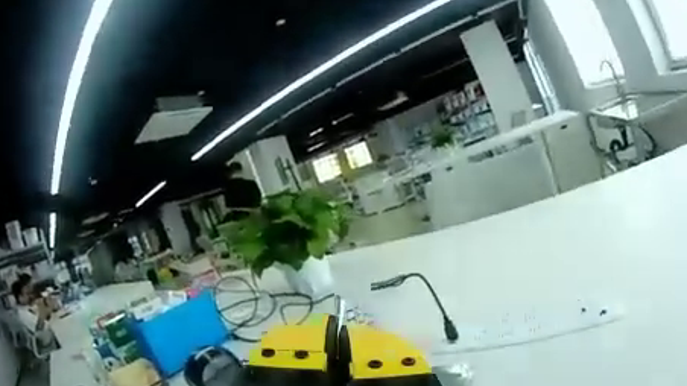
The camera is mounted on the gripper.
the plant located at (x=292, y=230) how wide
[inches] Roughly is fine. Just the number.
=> 8
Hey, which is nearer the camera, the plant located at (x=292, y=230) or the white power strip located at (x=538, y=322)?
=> white power strip
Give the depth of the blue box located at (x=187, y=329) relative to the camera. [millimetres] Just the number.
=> 615
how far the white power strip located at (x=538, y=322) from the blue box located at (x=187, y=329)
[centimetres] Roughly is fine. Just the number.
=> 72
